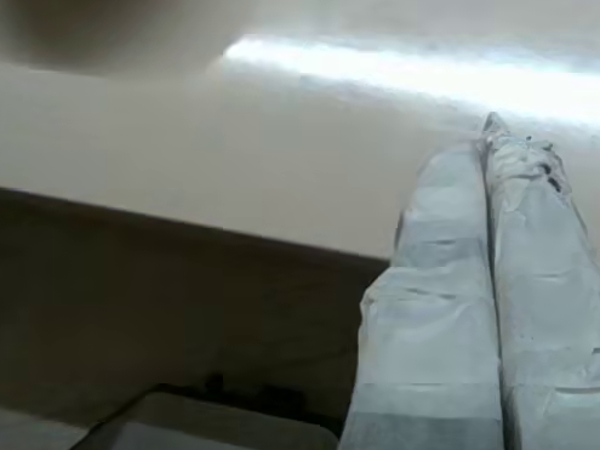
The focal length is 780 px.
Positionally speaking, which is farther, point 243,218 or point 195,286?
point 195,286

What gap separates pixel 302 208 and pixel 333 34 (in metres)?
0.061

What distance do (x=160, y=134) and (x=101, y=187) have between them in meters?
0.028

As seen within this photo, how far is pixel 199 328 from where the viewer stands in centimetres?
123.3

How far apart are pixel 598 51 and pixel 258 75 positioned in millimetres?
116

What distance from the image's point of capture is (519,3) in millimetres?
253

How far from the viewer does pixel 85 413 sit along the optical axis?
1268 mm

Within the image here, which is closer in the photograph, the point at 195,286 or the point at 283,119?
the point at 283,119

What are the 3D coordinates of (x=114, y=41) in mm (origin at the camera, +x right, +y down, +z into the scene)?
(-65, -66, 290)

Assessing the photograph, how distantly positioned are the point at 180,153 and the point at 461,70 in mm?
101

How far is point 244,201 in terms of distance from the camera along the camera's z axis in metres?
0.272

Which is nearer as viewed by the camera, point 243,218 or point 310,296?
point 243,218

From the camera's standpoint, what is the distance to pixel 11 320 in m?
1.313

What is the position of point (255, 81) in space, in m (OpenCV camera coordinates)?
(-0.014, -0.050, 0.275)

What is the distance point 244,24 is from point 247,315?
960mm

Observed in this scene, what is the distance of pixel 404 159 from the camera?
25.9 centimetres

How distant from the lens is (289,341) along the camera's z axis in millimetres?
1194

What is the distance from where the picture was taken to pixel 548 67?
0.817 ft

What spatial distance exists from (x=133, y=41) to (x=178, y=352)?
99.2cm

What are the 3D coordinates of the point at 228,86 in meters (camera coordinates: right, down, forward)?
(-0.024, -0.048, 0.277)

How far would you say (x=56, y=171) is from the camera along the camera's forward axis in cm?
29.1
